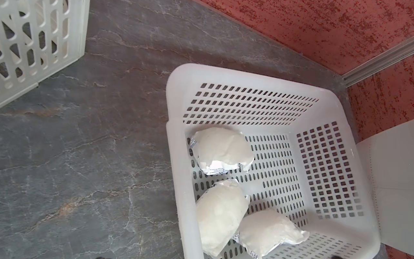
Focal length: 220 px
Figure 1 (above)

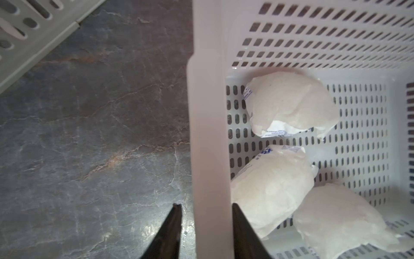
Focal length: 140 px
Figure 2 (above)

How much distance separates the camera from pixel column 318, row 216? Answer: ~0.149 metres.
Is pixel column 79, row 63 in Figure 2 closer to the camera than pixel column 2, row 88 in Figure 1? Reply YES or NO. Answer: YES.
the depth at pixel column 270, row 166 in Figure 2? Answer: ~0.142 metres.
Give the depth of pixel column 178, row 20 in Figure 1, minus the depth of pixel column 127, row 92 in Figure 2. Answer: 0.243 metres.
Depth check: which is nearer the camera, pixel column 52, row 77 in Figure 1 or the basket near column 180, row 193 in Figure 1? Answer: The basket near column 180, row 193 in Figure 1.
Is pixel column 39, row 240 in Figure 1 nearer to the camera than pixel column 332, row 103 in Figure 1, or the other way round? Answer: Pixel column 39, row 240 in Figure 1.
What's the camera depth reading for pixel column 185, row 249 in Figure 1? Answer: ~0.175 metres.
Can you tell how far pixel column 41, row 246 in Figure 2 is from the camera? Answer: ~0.138 metres.
